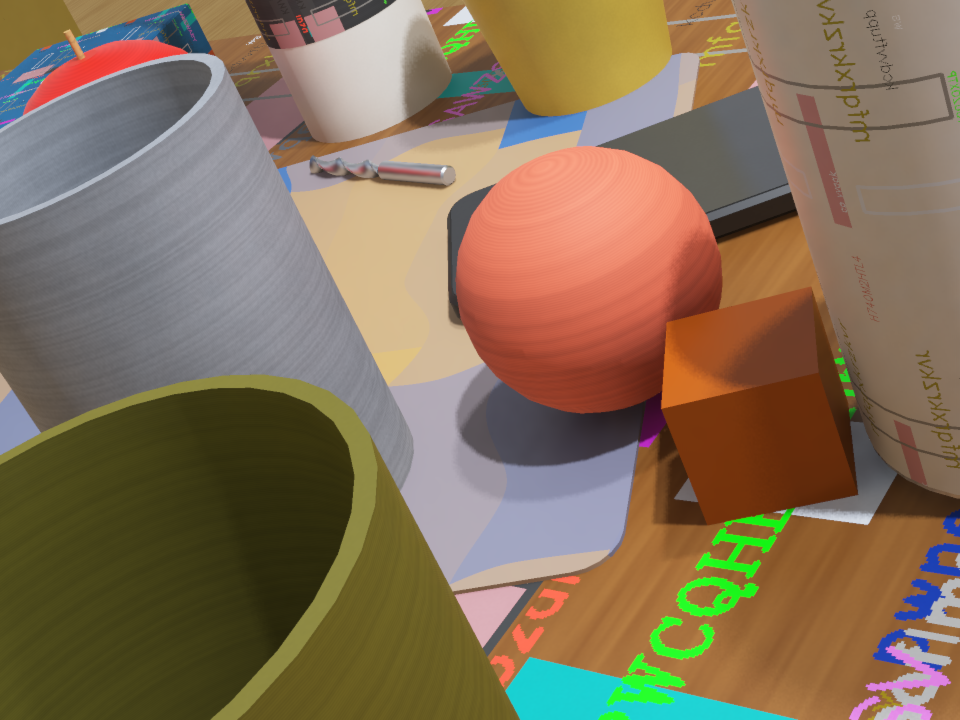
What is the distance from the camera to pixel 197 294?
298 mm

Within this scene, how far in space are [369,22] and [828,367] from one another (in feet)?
0.958

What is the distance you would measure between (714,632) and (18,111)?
0.440m

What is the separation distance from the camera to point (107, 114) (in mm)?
347

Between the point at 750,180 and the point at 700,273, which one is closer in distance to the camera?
the point at 700,273

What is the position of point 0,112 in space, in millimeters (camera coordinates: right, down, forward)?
(-202, -104, 619)

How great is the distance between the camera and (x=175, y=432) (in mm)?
217

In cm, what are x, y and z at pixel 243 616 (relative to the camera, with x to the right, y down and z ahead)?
(-3.8, 4.1, 23.7)

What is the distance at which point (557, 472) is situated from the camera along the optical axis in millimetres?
327

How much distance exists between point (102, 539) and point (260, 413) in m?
0.038

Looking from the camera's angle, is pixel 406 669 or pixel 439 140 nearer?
pixel 406 669

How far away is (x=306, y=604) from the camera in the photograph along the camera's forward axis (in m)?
0.233

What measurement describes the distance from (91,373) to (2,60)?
2335 mm

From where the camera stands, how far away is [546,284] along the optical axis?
30.2 cm

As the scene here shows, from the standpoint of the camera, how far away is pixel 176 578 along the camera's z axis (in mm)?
232

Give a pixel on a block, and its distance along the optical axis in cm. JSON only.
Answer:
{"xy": [758, 408], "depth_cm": 27.6}

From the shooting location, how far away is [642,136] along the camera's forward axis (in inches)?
17.09

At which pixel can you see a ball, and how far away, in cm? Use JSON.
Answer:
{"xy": [584, 276], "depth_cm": 30.0}

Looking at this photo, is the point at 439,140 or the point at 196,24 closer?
the point at 439,140
